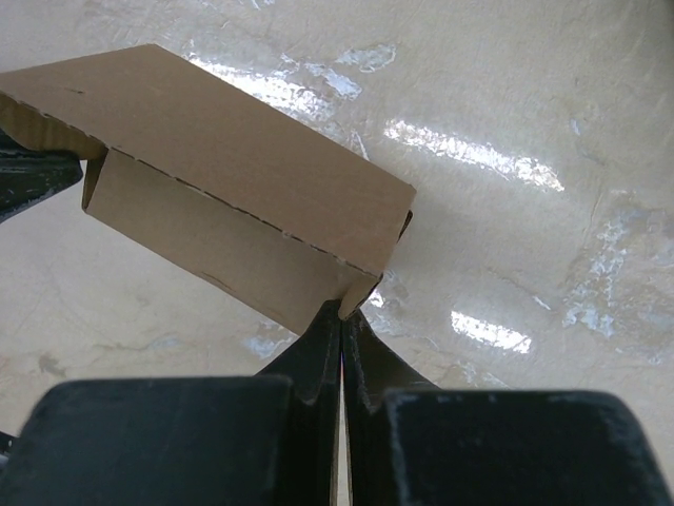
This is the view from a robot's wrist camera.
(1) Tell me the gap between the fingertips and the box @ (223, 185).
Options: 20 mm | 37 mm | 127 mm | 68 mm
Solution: 68 mm
